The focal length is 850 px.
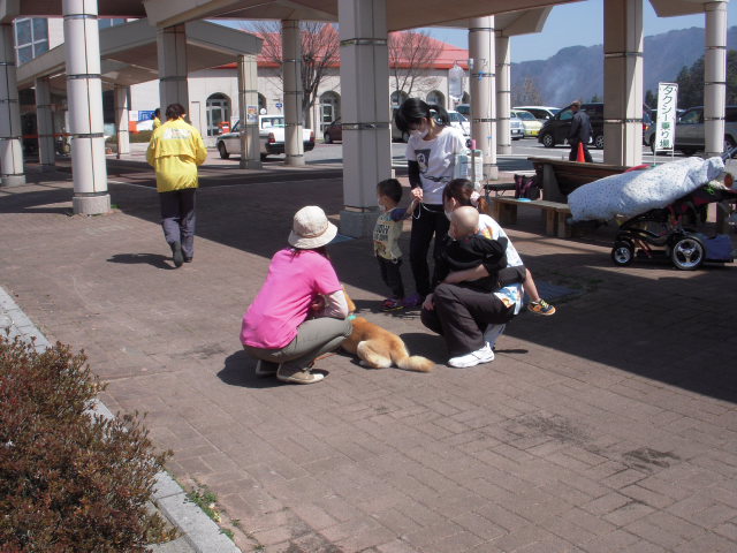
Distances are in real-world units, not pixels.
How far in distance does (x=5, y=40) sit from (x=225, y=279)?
14.4m

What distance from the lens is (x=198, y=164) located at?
34.2ft

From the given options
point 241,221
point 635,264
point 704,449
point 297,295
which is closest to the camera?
point 704,449

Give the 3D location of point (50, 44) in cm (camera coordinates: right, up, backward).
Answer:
(-1957, 1426, -5244)

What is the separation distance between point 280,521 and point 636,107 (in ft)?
43.1

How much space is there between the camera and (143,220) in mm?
13594

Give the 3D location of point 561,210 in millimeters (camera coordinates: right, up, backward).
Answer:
(2529, 868, -11188)

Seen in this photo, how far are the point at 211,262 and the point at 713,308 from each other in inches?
223

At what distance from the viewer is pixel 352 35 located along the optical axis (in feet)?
36.8

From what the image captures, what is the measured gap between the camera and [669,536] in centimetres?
384

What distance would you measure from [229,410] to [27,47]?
5620 cm

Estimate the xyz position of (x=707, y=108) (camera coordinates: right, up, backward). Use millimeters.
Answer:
(8240, 4071, -20734)

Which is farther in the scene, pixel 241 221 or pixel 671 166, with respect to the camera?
pixel 241 221

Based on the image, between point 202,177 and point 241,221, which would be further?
point 202,177

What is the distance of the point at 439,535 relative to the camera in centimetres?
391

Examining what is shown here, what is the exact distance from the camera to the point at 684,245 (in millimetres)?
9016

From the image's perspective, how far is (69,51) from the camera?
14133mm

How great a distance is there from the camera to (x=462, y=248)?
6.27 meters

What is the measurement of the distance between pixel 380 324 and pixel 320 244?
1.75m

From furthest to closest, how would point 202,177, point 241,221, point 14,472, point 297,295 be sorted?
point 202,177 > point 241,221 > point 297,295 > point 14,472

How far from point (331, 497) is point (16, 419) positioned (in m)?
1.66

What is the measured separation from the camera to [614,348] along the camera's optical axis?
665cm

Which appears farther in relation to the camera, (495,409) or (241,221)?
(241,221)
